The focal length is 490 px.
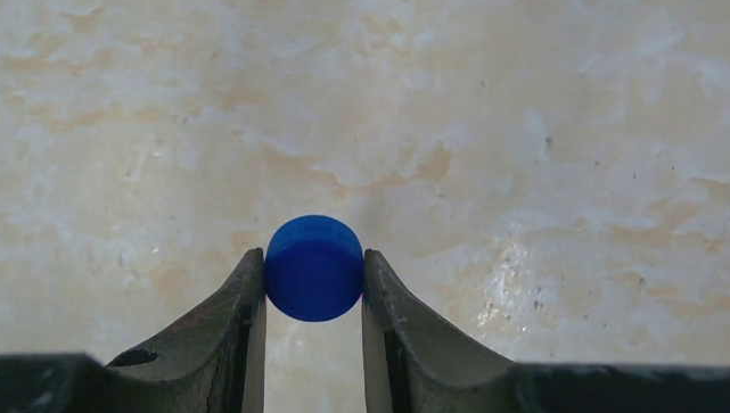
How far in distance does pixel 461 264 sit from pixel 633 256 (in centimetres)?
8.5

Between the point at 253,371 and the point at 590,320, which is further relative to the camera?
the point at 590,320

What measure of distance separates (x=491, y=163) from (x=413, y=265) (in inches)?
2.61

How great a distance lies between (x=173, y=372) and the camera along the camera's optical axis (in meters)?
0.062

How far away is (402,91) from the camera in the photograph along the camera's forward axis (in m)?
0.258

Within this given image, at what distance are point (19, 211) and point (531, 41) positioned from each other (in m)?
0.301

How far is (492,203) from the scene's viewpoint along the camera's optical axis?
0.258 meters

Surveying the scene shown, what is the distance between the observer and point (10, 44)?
27.0cm

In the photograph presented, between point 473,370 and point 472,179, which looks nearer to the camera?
point 473,370

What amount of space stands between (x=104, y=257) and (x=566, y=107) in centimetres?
26.4

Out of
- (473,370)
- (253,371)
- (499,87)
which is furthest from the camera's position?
(499,87)

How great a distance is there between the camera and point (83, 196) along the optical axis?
27.1cm

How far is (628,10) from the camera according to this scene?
25.0 cm

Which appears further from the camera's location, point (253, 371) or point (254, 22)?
point (254, 22)

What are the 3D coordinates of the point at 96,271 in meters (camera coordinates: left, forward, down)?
(0.155, 0.273, 0.037)

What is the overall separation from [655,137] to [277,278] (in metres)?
0.213

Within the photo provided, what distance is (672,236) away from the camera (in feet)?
0.834

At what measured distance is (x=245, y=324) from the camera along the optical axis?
0.092 m

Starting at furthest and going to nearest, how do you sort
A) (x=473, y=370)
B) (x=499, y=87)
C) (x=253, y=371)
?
(x=499, y=87) > (x=253, y=371) > (x=473, y=370)

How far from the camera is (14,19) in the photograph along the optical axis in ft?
0.882

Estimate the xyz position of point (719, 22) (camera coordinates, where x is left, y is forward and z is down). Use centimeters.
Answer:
(-17.3, 24.8, -9.0)

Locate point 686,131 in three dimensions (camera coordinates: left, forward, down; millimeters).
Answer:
(-158, 251, -37)
